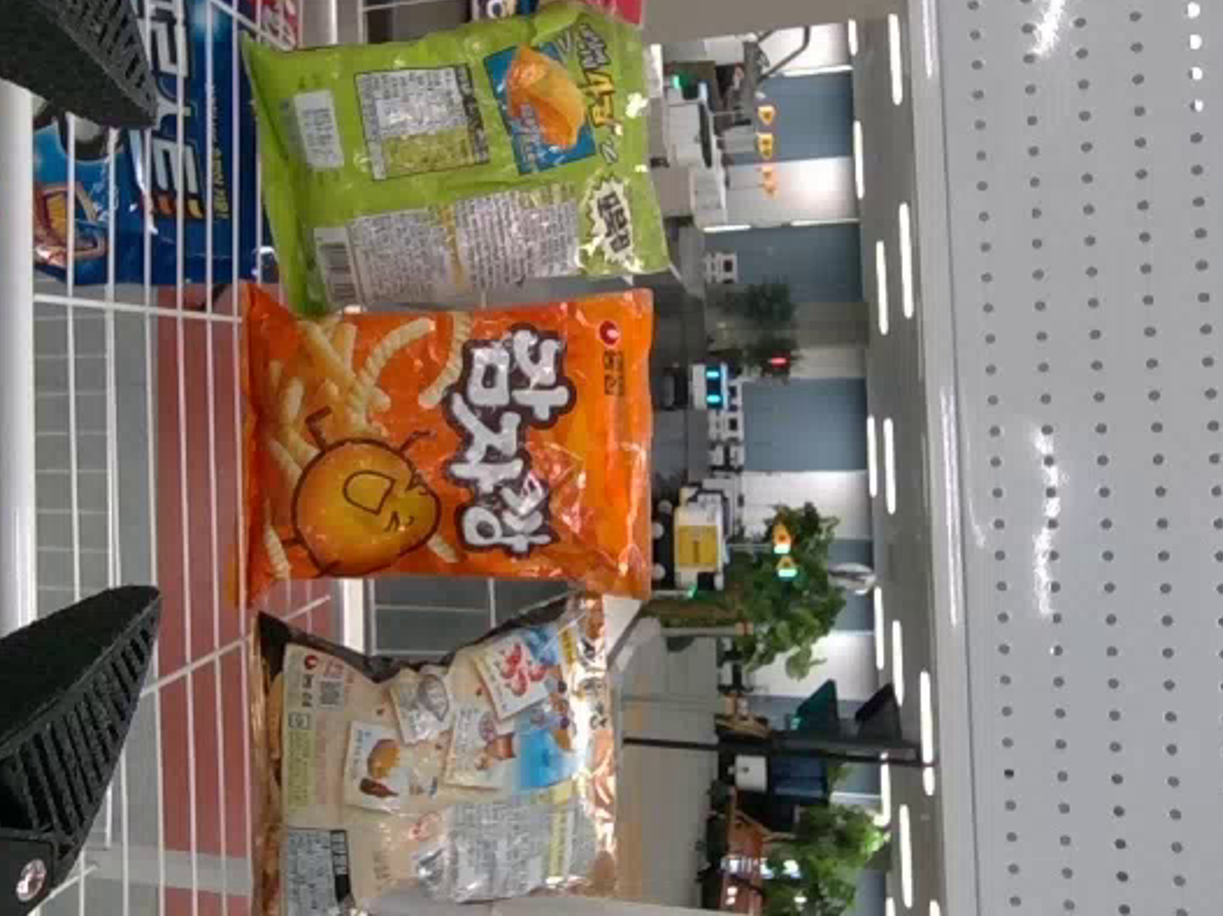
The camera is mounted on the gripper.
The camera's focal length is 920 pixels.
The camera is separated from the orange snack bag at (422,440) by 46.7 cm.
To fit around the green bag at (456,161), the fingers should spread 14.1 cm.
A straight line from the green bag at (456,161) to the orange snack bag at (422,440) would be 15.4 cm long.
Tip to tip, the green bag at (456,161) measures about 21.8 cm.
